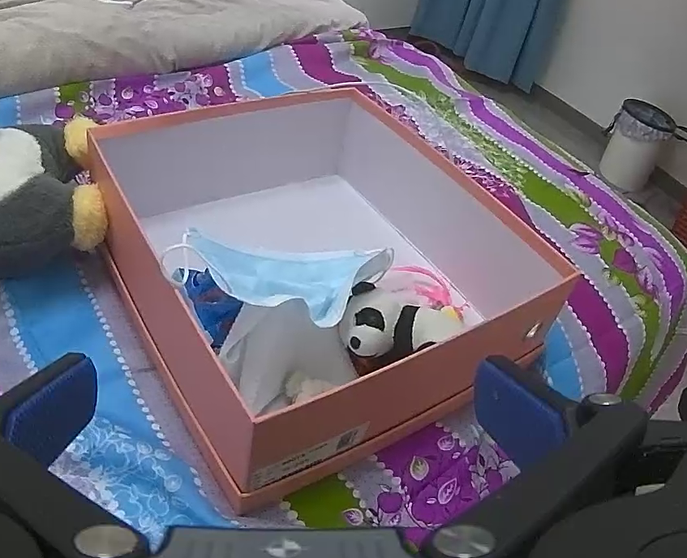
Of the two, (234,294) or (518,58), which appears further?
(518,58)

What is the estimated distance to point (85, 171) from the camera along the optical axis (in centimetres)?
54.6

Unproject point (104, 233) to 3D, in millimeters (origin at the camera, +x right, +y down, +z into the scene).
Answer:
(-206, -37, 495)

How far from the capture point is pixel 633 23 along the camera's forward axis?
2053 mm

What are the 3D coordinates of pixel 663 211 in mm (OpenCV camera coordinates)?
(1213, -227, 2062)

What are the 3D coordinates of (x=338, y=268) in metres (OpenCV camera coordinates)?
(-0.004, -0.008, 0.469)

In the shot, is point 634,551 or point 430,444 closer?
point 634,551

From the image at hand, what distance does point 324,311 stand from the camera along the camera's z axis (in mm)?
463

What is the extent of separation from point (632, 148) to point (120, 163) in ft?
6.518

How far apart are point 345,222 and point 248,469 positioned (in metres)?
0.368

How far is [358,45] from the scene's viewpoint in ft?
3.336

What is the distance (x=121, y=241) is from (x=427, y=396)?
275 mm

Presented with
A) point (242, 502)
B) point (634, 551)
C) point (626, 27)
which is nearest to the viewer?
point (634, 551)

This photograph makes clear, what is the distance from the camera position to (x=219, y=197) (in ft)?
2.159

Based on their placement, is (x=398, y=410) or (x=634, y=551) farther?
(x=398, y=410)

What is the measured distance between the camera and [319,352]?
1.578ft

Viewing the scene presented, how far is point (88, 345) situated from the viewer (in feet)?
1.576

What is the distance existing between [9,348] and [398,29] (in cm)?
246.2

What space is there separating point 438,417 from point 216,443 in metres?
0.190

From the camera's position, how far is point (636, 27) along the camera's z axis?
2052mm

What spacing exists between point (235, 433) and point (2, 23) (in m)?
0.674

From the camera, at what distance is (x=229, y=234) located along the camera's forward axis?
62.4 centimetres

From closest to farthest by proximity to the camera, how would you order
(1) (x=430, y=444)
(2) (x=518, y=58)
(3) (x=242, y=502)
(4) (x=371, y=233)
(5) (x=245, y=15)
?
1. (3) (x=242, y=502)
2. (1) (x=430, y=444)
3. (4) (x=371, y=233)
4. (5) (x=245, y=15)
5. (2) (x=518, y=58)
